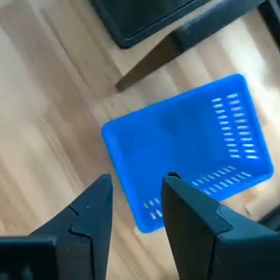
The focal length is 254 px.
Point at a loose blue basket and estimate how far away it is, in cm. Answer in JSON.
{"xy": [191, 148], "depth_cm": 31.4}
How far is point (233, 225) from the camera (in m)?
0.064
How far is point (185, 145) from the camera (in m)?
0.313
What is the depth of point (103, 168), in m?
0.299
